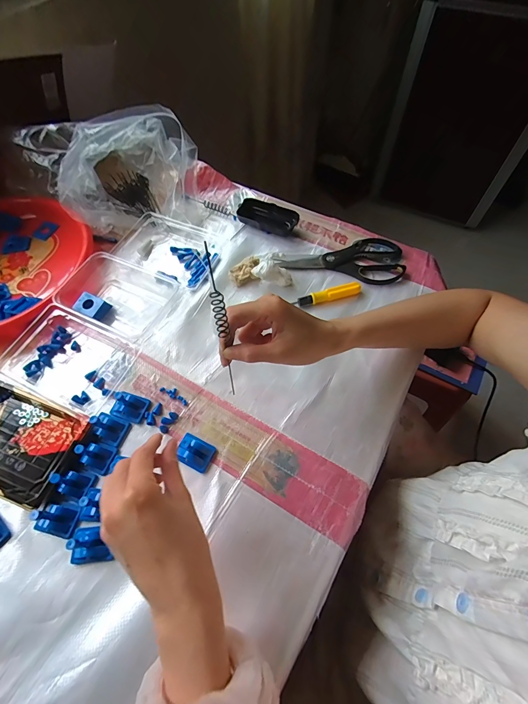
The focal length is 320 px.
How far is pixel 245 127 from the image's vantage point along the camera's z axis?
136.6 centimetres

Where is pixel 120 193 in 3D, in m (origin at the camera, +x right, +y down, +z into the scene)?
(-0.287, -0.316, 0.647)

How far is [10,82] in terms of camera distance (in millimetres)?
576

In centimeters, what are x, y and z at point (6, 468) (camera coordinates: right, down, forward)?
(-31.1, 14.1, 39.2)

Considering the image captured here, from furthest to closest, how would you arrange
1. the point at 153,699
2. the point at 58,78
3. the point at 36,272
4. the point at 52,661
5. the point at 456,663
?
the point at 58,78 → the point at 36,272 → the point at 52,661 → the point at 456,663 → the point at 153,699

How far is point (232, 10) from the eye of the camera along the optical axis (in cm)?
103.9

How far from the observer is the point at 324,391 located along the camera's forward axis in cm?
44.4

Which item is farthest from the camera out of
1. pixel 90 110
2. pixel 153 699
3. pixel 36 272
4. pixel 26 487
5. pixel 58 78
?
pixel 90 110

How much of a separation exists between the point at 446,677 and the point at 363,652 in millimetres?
146

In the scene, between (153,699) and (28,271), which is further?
(28,271)

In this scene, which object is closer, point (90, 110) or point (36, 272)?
point (36, 272)

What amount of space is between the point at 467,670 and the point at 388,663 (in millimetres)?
119

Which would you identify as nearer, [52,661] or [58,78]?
[52,661]

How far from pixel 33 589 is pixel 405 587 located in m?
0.413

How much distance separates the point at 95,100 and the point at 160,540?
1.047 m

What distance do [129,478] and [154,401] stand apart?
18.7cm

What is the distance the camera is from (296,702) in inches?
18.25

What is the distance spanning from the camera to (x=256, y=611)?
339 millimetres

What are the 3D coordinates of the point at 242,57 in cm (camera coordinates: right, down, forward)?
(-7.7, -104.2, 114.5)

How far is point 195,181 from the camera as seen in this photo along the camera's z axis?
619 millimetres

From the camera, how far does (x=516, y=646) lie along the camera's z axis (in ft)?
0.778

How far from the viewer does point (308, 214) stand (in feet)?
2.038

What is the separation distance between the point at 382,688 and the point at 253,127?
1.672 metres
